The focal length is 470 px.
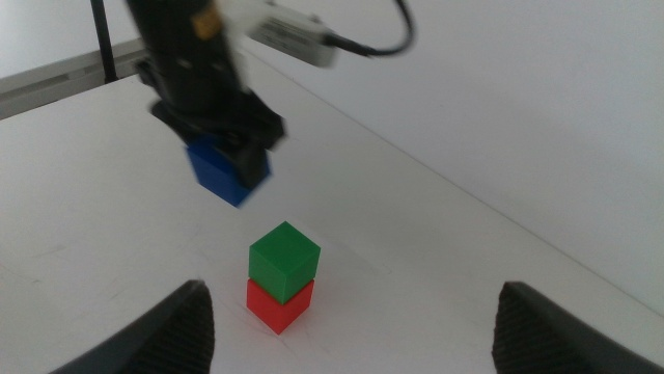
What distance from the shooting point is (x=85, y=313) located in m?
0.482

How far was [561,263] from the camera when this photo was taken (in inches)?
25.72

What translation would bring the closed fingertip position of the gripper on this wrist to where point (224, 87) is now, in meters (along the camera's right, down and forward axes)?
(-0.076, -0.101, 0.201)

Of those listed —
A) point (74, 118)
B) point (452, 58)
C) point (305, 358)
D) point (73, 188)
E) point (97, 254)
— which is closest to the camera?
point (305, 358)

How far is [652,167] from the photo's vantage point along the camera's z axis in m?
0.542

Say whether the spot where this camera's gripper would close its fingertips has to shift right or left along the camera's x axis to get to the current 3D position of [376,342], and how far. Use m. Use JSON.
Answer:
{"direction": "right", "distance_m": 0.048}

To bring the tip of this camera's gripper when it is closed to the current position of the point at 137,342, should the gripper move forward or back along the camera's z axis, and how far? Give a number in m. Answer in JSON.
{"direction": "back", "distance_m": 0.036}

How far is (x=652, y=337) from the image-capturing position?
581mm

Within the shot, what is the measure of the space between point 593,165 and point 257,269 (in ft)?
1.421

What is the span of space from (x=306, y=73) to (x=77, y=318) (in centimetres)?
54.9

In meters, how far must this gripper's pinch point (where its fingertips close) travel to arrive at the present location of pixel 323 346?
0.404

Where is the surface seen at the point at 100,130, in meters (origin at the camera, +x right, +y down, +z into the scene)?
(-0.328, -0.086, 0.685)

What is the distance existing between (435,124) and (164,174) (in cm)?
40.1

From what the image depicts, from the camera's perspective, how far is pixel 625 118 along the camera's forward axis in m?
0.537

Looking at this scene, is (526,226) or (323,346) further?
(526,226)

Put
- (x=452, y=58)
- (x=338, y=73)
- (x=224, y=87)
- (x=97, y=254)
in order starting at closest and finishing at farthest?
(x=224, y=87)
(x=97, y=254)
(x=452, y=58)
(x=338, y=73)

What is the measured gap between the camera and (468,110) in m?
0.666

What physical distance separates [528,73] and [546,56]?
3.0 centimetres

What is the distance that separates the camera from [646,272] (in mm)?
600

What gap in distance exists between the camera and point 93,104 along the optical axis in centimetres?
72.8

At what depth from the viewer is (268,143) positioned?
0.354 m

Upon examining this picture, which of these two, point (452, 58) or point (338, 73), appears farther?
point (338, 73)

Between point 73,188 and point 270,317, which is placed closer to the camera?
point 270,317

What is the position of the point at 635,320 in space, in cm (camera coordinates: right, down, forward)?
(39.4, 16.6, 59.6)

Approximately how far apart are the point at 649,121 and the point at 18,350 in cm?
69.4

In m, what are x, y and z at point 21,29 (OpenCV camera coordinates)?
(-0.543, -0.285, 0.838)

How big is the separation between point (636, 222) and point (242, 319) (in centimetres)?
49.0
